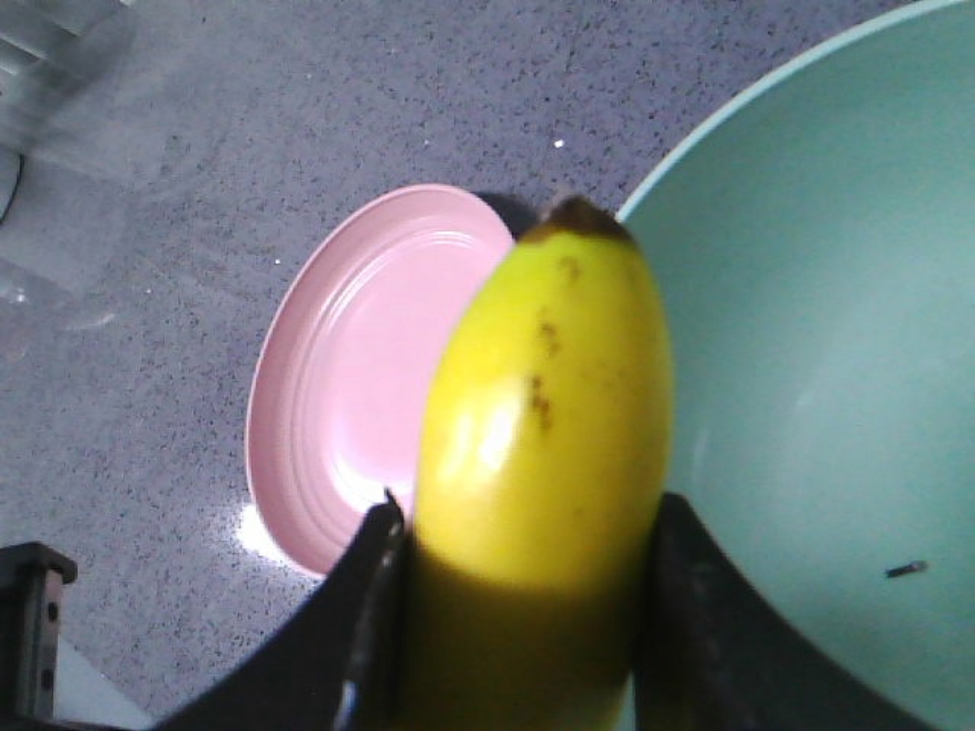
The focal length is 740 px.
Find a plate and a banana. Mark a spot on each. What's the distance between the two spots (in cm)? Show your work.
Plate: at (357, 338), depth: about 40.6 cm
Banana: at (546, 422), depth: about 8.4 cm
Offset across the image: about 8.1 cm
Depth offset = 40.6 - 8.4 = 32.2 cm
Straight-line distance = sqrt(offset across the image^2 + depth offset^2) = sqrt(8.1^2 + 32.2^2) = 33.2 cm
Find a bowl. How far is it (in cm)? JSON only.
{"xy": [803, 229], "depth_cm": 21.6}
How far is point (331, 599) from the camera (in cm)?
8.1
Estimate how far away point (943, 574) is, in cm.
20.2
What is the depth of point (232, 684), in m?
0.067
